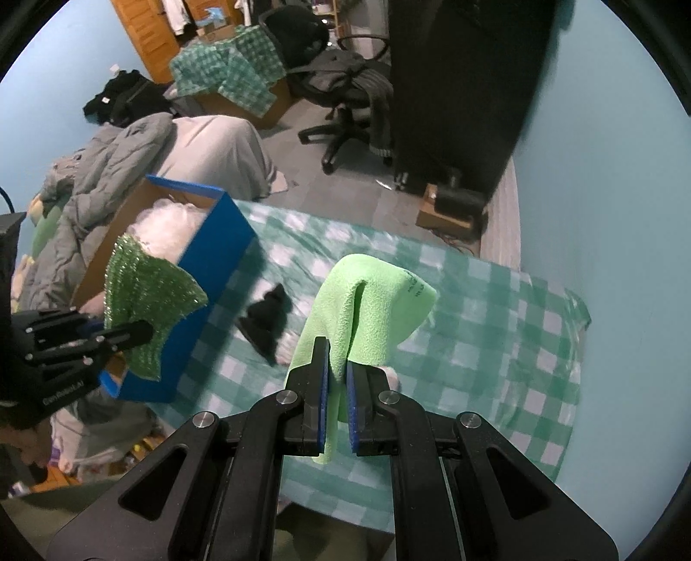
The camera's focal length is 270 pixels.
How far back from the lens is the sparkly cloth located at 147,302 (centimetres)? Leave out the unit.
15.6
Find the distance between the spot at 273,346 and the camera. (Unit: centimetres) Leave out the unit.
33.0
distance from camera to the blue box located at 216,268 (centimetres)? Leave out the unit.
33.8
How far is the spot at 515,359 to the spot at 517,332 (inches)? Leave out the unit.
1.5
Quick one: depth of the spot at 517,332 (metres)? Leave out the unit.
0.290
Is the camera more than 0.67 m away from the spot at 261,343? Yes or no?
no
